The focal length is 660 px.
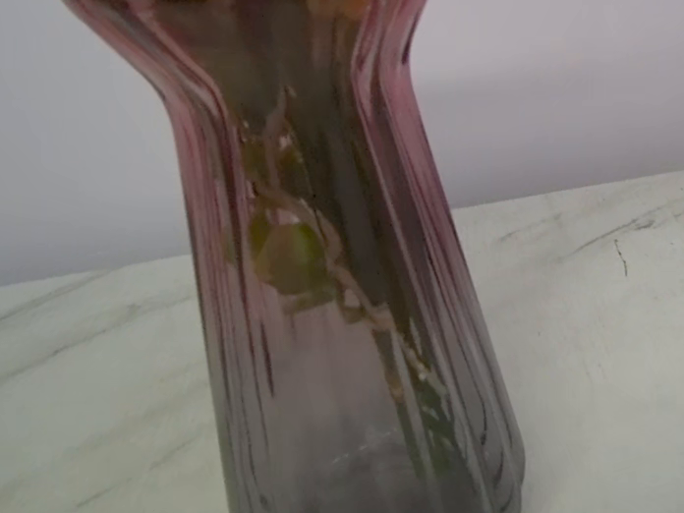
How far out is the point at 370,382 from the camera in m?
0.211

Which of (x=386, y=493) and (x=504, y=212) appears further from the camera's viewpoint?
(x=504, y=212)

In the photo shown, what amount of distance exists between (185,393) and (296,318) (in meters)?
0.203

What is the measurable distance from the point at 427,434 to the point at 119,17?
13.8 cm

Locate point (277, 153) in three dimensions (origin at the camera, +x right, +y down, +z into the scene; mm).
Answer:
(-14, -25, 179)

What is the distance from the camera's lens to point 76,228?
53.7 centimetres

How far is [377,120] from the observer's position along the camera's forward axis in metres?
0.181

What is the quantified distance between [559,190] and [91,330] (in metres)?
0.308

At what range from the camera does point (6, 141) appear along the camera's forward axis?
20.19 inches

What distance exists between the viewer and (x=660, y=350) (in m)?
0.317

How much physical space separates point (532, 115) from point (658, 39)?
0.108 meters

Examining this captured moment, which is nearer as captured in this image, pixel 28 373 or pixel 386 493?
pixel 386 493

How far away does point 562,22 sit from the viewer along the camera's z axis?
433 mm

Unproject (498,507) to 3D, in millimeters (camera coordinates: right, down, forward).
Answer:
(57, 84, 243)

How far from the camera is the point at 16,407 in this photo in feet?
1.369

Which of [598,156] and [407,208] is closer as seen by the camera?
[407,208]

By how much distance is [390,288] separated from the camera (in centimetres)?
20.0

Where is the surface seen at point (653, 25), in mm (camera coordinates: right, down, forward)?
(217, -154, 424)

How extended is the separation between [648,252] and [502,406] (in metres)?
0.205

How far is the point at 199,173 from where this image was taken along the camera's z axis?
7.65 inches

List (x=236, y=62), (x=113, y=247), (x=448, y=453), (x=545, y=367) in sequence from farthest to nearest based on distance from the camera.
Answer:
1. (x=113, y=247)
2. (x=545, y=367)
3. (x=448, y=453)
4. (x=236, y=62)

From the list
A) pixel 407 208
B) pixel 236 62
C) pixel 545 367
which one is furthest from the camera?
pixel 545 367
